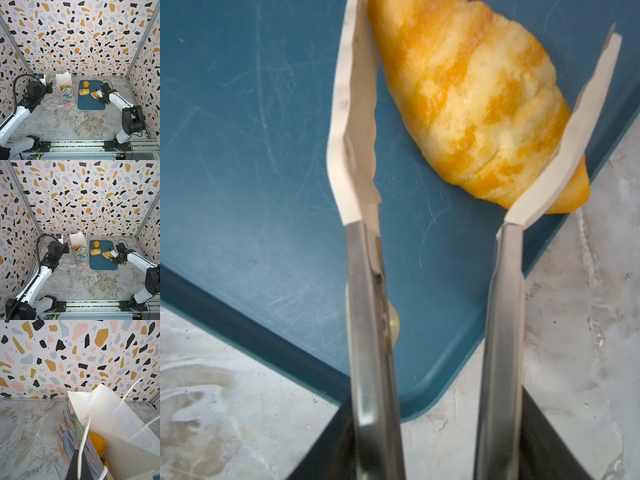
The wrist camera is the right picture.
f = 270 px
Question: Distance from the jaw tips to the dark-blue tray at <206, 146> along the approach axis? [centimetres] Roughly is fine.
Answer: ~8 cm

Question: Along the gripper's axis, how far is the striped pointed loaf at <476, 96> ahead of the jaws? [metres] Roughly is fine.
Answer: ~0.06 m

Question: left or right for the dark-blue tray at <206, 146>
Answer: Left

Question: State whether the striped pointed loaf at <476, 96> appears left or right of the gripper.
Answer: Right

